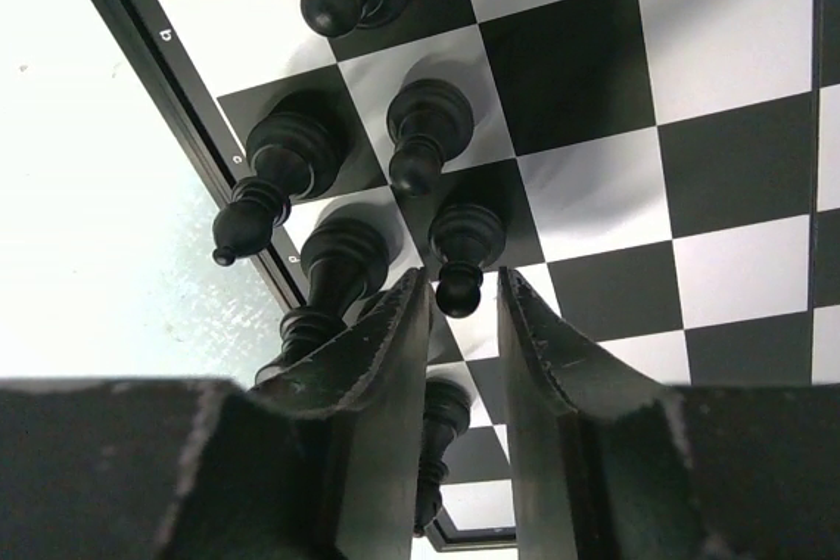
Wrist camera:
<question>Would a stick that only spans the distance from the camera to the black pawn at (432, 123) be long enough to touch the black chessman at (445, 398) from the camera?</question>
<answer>No.</answer>
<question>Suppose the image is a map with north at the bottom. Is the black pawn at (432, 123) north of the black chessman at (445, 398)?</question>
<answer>No.</answer>
